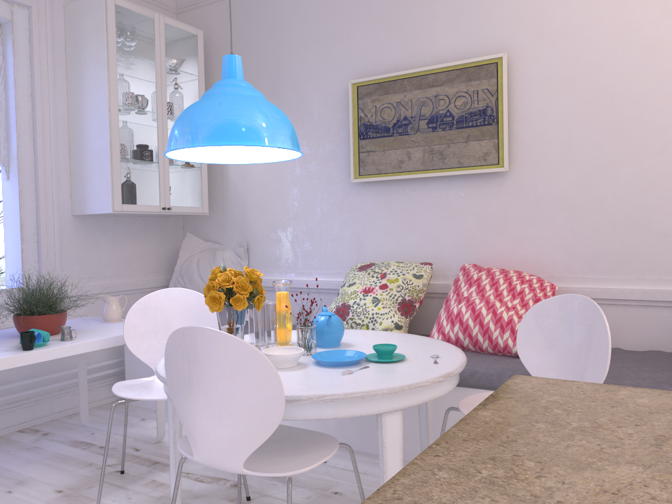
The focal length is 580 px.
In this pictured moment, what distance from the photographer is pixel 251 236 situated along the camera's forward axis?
13.6 feet

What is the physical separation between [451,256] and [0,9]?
2963mm

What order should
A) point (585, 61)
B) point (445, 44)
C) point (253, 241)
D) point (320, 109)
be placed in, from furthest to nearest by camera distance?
point (253, 241) → point (320, 109) → point (445, 44) → point (585, 61)

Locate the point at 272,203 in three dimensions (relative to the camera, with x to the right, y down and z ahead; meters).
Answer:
(-0.44, -0.33, 4.04)

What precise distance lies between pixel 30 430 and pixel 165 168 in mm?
1764

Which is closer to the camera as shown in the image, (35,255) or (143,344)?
(143,344)

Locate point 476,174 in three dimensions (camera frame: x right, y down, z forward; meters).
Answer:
(0.79, -0.44, 3.28)

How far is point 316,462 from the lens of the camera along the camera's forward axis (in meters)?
1.60

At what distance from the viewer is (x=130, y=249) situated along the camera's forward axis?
4078mm

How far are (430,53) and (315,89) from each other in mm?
805

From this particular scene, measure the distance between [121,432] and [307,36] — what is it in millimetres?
2683

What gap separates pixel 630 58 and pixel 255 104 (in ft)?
6.23

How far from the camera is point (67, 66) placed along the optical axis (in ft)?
12.0

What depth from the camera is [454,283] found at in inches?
123

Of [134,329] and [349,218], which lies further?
[349,218]

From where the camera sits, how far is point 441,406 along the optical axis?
265 cm

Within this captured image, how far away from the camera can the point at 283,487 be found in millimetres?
2489

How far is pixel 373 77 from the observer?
3.52 meters

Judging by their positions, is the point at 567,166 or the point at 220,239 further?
the point at 220,239

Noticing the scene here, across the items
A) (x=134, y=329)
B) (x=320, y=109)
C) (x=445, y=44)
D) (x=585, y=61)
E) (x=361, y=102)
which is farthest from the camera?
(x=320, y=109)

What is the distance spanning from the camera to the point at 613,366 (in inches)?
98.8

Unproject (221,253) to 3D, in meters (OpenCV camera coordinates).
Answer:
(-0.83, 0.01, 4.22)

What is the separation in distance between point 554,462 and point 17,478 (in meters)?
2.77
